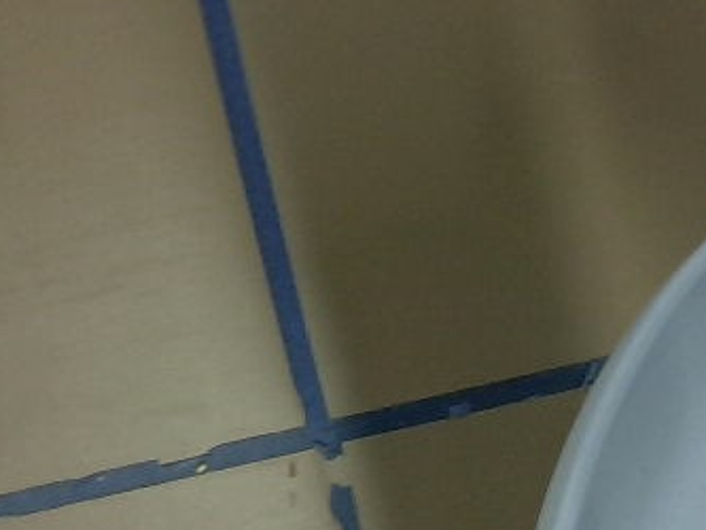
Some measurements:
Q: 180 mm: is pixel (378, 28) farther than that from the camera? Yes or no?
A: yes
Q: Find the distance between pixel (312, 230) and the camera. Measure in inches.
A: 14.3 in
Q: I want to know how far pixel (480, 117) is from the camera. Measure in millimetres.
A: 355 mm
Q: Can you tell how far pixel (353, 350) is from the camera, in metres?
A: 0.370 m
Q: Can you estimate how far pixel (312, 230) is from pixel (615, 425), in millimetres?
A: 207 mm
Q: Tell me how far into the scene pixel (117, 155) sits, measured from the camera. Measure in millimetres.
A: 359 mm
